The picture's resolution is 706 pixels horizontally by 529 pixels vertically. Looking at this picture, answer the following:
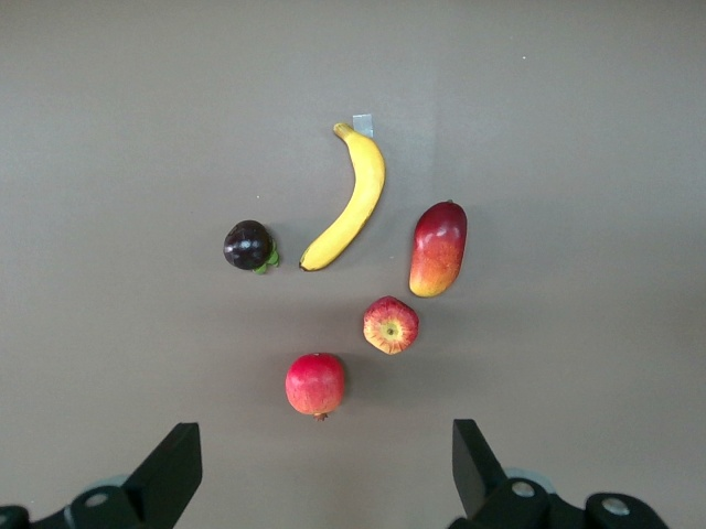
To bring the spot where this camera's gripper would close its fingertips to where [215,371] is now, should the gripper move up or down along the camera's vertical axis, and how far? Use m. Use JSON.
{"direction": "down", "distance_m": 0.082}

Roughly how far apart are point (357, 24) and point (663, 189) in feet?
1.430

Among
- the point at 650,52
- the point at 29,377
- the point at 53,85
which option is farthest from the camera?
the point at 29,377

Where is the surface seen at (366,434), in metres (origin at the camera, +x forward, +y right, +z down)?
(0.601, 0.015, 0.233)

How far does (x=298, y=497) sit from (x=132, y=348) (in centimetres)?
32.0

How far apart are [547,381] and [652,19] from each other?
1.537 feet

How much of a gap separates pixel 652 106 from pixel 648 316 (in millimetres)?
267

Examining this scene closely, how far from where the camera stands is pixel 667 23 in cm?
51.0

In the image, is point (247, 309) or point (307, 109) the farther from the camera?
point (247, 309)

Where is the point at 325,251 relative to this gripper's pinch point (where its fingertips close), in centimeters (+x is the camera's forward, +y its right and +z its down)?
(36.5, -2.7, -8.4)

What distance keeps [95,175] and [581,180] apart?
63.4cm

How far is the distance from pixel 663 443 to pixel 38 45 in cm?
98.3

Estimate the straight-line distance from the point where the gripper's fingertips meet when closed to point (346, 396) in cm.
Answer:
44.5

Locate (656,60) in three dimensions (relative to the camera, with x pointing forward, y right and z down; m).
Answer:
(0.516, 0.366, -0.255)

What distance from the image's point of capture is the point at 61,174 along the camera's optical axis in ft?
1.854

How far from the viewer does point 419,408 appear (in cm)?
59.2

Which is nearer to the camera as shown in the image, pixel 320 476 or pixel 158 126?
pixel 158 126

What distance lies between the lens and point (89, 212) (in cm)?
57.1

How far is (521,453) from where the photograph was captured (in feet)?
1.952

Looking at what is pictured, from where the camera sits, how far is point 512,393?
583 mm

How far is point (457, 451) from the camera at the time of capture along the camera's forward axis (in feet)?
0.507

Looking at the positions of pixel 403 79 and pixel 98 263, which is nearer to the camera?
pixel 403 79

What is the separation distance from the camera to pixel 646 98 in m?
0.523

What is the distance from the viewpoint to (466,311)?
1.868ft

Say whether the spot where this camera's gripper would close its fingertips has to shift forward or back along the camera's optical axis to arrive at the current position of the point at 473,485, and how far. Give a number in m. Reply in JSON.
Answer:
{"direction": "back", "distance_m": 0.039}

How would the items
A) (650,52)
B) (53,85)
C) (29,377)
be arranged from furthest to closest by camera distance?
(29,377)
(53,85)
(650,52)

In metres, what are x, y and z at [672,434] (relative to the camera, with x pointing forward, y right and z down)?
(0.582, 0.434, 0.227)
